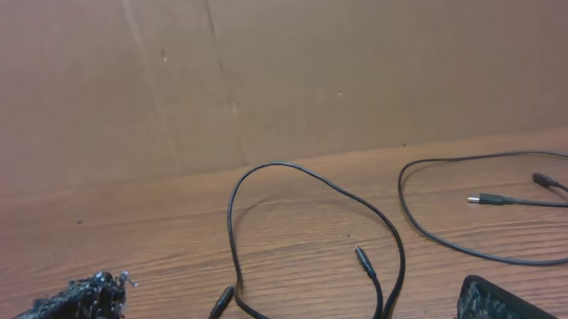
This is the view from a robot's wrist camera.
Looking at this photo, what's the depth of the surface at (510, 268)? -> Around 31.3 cm
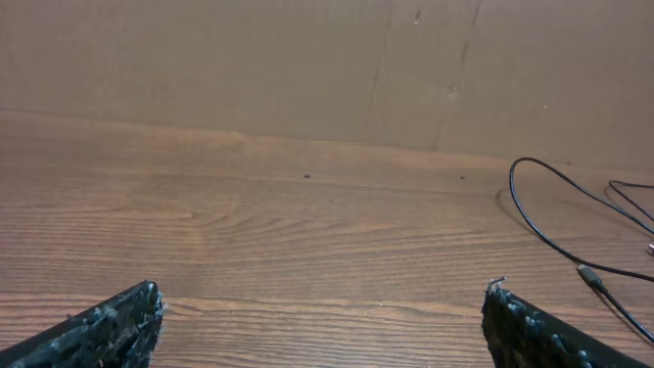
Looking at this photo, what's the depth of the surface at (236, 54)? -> Around 54.1 cm
